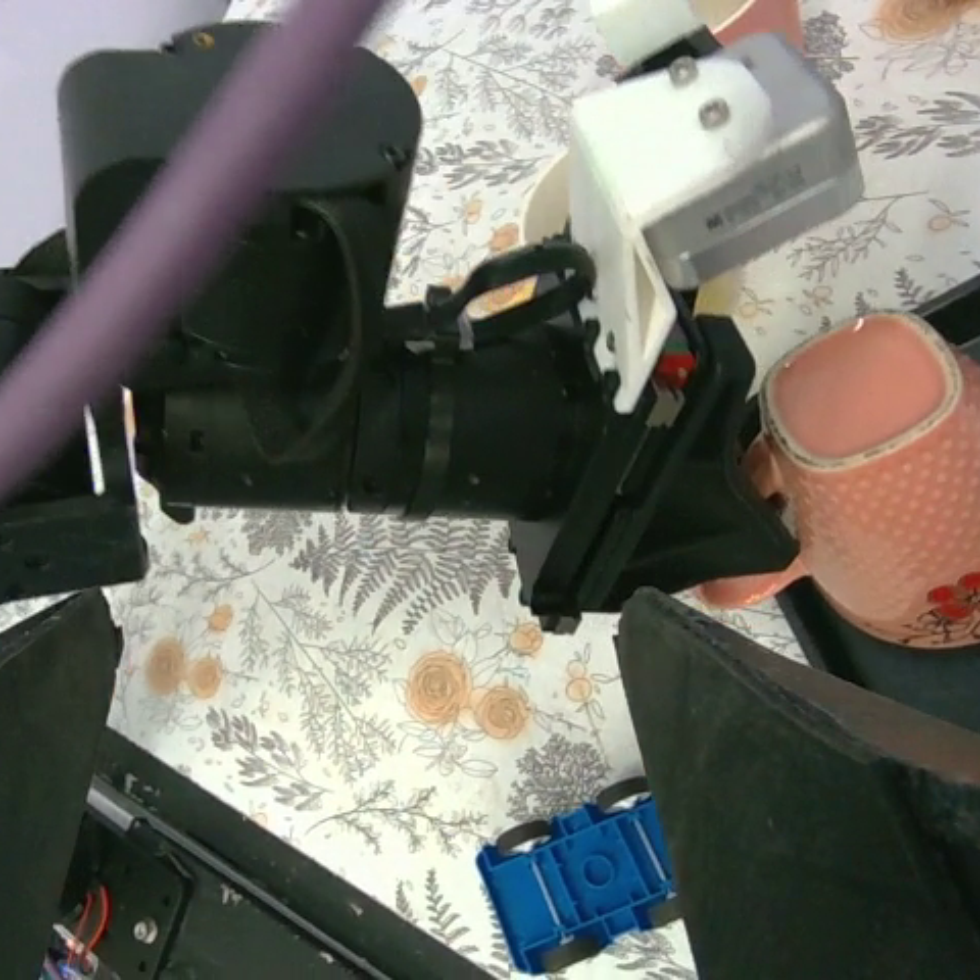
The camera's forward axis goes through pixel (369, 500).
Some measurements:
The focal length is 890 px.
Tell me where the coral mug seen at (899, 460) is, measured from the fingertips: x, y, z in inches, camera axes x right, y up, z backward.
(5.7, 1.1, -3.5)
